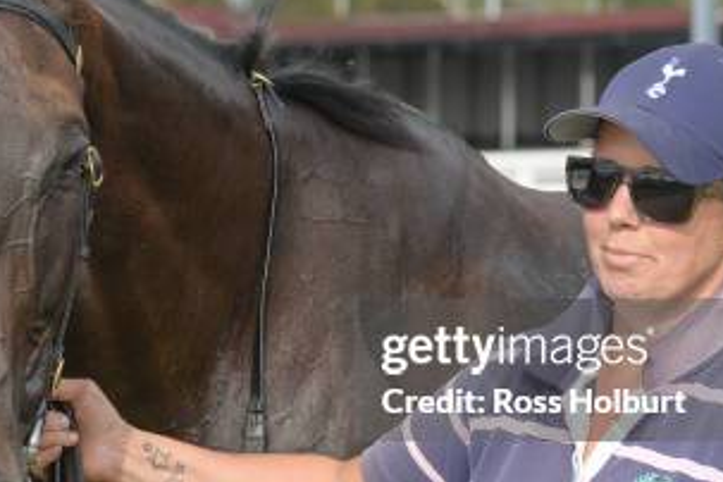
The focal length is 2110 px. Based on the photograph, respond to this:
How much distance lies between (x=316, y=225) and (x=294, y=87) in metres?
0.33

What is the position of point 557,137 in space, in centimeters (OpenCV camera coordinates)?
(27, -14, 293)

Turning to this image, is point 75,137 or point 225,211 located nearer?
point 75,137

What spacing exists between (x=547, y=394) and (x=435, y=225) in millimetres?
1237

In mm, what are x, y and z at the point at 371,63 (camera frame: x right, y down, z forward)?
(177, -3300, 39144)

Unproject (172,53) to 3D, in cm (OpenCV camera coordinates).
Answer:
(-33, -33, 367)

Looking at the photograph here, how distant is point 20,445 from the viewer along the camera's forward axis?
286cm

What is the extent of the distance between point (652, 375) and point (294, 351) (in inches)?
45.2

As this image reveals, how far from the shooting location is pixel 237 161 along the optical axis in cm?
372

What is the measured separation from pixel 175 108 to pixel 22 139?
0.69 m

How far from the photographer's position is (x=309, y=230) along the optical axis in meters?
3.82

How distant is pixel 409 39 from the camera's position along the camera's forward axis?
3790cm

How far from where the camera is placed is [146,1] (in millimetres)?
3839

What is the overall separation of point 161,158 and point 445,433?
2.86 feet

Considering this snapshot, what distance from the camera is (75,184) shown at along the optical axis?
302 centimetres

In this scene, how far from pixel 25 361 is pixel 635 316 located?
0.84m

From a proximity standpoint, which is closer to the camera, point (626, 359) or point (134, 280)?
point (626, 359)

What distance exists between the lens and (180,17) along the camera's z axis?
397 cm

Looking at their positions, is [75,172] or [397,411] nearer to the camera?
[75,172]

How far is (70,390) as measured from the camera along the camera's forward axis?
3.23 meters

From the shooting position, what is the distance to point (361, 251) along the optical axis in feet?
12.7
